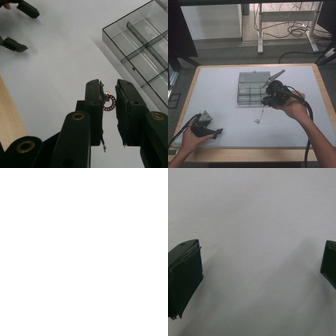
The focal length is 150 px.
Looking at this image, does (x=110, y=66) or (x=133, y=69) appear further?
(x=110, y=66)

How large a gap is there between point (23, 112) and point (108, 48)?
202 millimetres

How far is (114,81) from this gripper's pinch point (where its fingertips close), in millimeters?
176

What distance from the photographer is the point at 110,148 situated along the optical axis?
0.816 ft

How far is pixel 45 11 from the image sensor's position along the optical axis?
1.145 feet

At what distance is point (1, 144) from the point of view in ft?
0.925

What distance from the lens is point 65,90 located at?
0.287m

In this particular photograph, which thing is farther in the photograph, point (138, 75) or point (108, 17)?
point (108, 17)

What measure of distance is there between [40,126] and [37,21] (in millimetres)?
226

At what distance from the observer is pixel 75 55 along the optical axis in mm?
307

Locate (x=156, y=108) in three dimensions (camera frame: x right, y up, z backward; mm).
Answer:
(127, -44, -257)

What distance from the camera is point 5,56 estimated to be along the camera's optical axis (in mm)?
321

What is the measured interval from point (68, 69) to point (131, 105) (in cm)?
23.5

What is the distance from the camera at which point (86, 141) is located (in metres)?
0.057

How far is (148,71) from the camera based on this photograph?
28.2 centimetres

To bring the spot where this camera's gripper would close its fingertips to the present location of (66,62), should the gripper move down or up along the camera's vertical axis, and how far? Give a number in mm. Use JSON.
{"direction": "up", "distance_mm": 49}

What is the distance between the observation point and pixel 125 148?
0.246 meters

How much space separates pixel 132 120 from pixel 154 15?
0.308m

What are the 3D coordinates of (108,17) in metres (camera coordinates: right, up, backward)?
(0.055, 0.145, -0.329)

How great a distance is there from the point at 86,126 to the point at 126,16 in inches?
10.49

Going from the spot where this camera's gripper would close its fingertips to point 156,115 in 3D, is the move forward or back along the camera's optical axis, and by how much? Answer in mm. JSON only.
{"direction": "back", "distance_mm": 41}

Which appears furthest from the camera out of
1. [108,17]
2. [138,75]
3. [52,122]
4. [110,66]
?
[108,17]

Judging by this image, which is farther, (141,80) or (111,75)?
(111,75)

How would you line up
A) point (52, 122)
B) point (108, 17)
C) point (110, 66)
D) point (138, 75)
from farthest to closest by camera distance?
point (108, 17) > point (110, 66) > point (52, 122) > point (138, 75)

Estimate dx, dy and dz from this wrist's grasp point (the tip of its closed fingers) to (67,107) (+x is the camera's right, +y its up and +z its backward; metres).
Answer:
(-0.046, -0.036, -0.165)

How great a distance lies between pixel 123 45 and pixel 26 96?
21.2 cm

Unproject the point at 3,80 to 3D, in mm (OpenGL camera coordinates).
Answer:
(-155, 8, -306)
